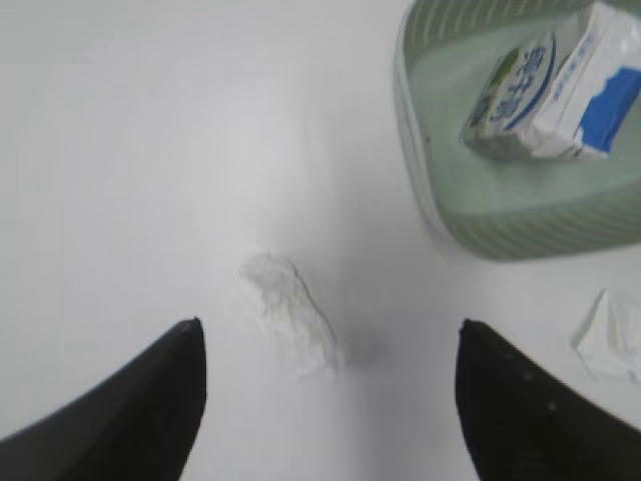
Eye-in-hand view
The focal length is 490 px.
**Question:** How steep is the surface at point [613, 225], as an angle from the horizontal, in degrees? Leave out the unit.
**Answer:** 79

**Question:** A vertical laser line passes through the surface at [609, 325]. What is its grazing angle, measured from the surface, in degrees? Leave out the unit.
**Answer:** 71

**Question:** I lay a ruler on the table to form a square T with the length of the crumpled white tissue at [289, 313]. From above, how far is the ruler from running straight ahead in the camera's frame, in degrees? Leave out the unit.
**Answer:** 58

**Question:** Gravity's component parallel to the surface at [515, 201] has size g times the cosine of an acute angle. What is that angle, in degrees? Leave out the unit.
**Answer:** 86

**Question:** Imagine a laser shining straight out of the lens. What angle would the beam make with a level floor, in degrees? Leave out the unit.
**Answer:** 84

